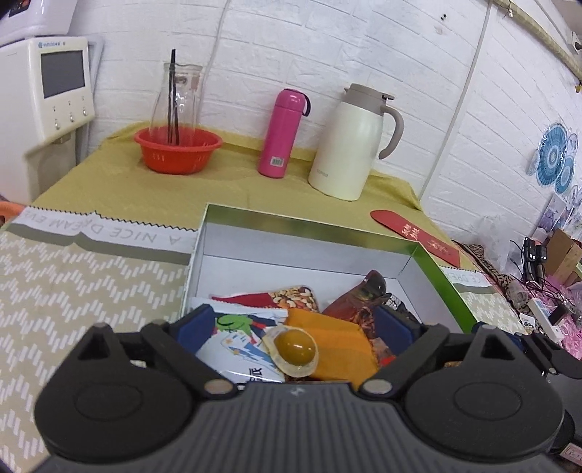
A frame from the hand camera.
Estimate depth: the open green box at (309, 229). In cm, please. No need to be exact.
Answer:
31
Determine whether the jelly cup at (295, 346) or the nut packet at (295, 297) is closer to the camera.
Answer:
jelly cup
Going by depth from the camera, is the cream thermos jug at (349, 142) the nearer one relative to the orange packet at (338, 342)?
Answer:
no
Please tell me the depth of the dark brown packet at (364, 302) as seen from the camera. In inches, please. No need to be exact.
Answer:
11
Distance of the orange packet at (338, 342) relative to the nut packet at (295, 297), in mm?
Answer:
86
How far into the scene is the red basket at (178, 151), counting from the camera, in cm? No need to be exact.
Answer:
42
